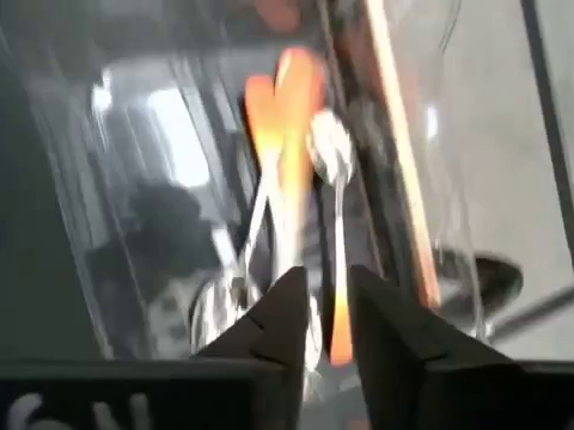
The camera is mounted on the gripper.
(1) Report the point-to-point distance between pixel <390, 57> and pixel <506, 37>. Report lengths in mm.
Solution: 1503 mm
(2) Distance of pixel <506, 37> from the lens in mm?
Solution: 1434 mm
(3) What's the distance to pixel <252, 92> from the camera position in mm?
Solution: 236 mm
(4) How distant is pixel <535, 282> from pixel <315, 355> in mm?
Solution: 1546 mm
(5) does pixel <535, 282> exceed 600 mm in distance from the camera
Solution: yes
